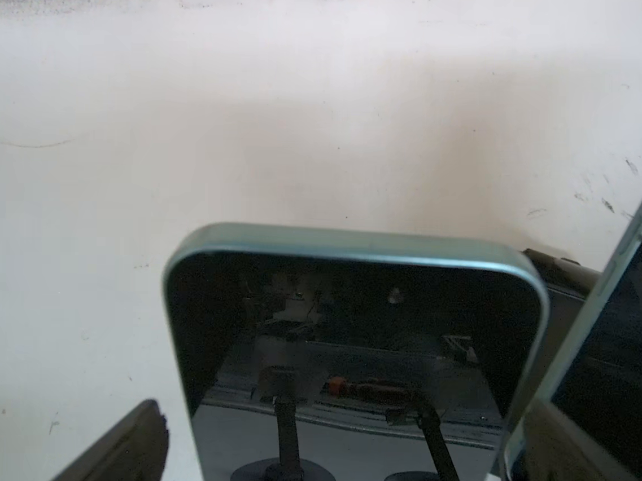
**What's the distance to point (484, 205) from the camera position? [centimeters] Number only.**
25.3

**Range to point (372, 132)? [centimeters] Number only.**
27.5

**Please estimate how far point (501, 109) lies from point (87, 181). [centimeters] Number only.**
30.5

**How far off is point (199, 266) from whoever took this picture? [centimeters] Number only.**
7.3

